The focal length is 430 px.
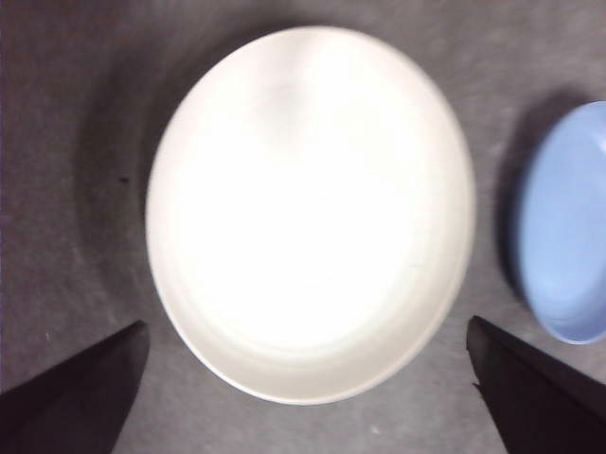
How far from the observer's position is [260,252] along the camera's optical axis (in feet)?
0.80

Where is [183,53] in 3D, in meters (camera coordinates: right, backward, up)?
(-0.063, -0.215, 0.087)

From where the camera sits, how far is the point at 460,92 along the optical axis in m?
0.30

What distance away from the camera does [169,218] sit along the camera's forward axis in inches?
7.87

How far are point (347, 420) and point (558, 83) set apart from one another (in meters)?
0.31

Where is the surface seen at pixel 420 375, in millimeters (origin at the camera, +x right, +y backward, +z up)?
(80, -314, -108)

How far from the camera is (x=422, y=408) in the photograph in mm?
317

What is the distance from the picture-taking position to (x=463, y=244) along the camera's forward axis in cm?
29.8

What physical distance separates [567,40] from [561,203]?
13.3 cm

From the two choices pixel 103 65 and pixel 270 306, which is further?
pixel 270 306

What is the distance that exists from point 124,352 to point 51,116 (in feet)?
0.44

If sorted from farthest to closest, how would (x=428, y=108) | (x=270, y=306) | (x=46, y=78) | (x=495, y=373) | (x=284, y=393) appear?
(x=428, y=108) → (x=270, y=306) → (x=284, y=393) → (x=46, y=78) → (x=495, y=373)

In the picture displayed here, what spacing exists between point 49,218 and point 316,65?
0.501 feet

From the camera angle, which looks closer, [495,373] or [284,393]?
[495,373]

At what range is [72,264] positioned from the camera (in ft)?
0.66

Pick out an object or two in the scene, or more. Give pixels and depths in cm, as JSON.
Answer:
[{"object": "white plate", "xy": [308, 209], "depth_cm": 25.5}]

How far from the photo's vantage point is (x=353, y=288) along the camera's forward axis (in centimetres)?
27.0

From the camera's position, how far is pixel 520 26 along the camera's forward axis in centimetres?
32.3
